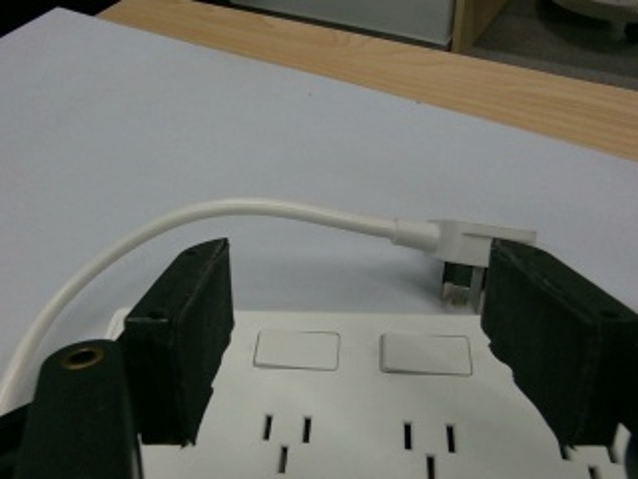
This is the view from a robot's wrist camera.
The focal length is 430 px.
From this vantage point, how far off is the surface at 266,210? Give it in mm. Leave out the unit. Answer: 170
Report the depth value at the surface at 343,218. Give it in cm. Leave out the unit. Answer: 16.9
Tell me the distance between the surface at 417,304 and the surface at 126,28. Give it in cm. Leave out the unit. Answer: 37.6
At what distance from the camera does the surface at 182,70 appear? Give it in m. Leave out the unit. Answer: 0.335
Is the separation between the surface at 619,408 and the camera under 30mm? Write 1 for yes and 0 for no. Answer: 0
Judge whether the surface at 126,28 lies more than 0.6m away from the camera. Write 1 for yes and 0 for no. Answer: 0
